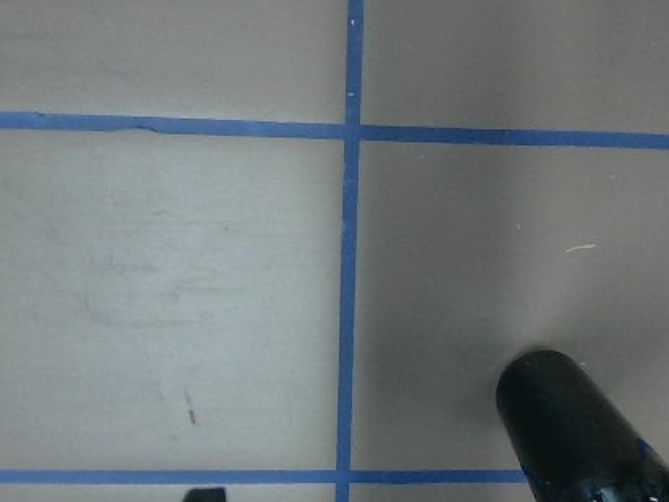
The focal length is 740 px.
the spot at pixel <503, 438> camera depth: 51.5 centimetres
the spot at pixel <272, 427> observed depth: 51.3 centimetres
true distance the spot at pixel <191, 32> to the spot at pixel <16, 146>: 12.9 centimetres
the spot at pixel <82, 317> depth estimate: 49.6 centimetres
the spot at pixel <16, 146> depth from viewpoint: 47.0 centimetres
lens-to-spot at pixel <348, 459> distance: 51.8 centimetres
